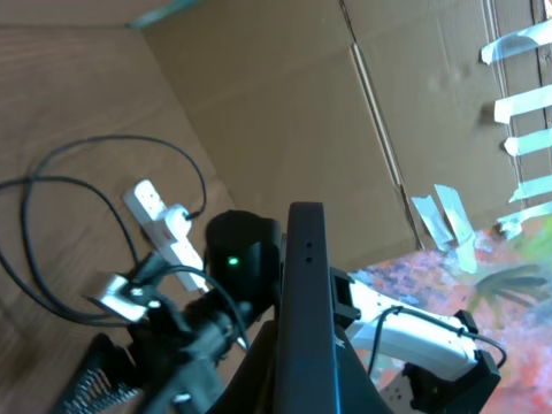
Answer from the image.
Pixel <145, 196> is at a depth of 0.62 m.
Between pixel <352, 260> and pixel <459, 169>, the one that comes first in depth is pixel <459, 169>.
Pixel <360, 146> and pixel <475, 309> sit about 0.68 m from each other.
